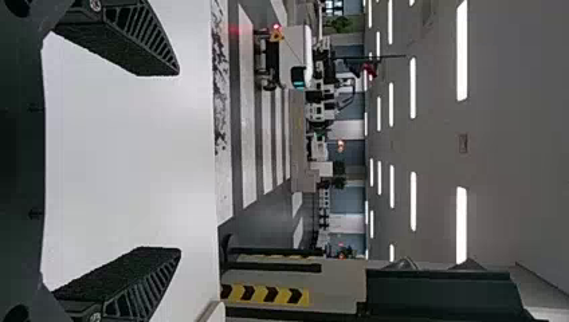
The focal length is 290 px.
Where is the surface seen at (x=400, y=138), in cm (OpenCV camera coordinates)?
(285.1, -53.4, 744.0)

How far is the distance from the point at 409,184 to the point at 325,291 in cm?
494.9

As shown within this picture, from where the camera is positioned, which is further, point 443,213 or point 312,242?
point 312,242

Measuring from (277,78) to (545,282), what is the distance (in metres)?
3.352

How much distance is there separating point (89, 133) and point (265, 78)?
3.663 meters

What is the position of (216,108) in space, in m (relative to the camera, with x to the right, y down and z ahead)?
(-0.632, -0.453, 2.546)

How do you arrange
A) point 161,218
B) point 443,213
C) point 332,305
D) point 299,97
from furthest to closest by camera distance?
point 299,97 → point 443,213 → point 332,305 → point 161,218

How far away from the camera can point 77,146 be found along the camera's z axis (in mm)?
300

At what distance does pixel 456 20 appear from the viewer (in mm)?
3989

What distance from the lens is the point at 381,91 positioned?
9.788 meters

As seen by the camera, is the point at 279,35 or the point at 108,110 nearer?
the point at 108,110

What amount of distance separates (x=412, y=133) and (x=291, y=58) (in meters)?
3.795

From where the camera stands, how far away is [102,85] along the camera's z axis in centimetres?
33.6

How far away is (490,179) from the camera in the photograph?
3171mm

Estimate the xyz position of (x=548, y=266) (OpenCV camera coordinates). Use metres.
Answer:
(2.079, 0.857, 2.322)

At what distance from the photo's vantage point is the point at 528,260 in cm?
255.2

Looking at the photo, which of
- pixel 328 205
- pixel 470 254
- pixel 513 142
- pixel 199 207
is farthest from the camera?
pixel 328 205

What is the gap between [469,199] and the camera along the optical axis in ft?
12.054

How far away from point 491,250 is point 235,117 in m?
3.094

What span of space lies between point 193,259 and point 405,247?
7169mm

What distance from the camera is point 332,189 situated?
1274.5cm

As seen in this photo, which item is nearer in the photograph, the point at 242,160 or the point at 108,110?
the point at 108,110

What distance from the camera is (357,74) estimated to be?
6493 millimetres
